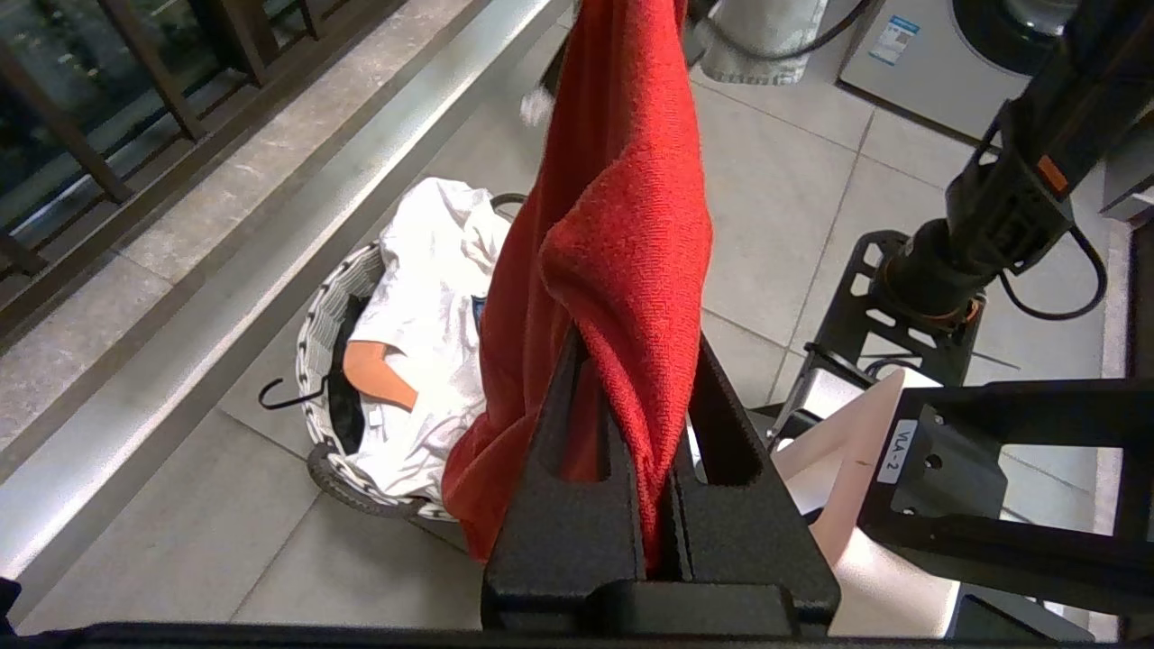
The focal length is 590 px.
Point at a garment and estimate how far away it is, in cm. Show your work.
Position in the image: (443, 237)
Edge pixels: (400, 496), (443, 180)
Apparent size = sqrt((443 - 400)^2 + (496 - 180)^2) = 319 px
Real size ≈ 40.9 cm
Distance from the camera = focal length * real size / apparent size = 590 * 40.9 / 319 = 75.6 cm
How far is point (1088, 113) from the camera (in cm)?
36.3
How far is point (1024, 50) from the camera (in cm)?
123.8
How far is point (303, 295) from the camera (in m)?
1.073
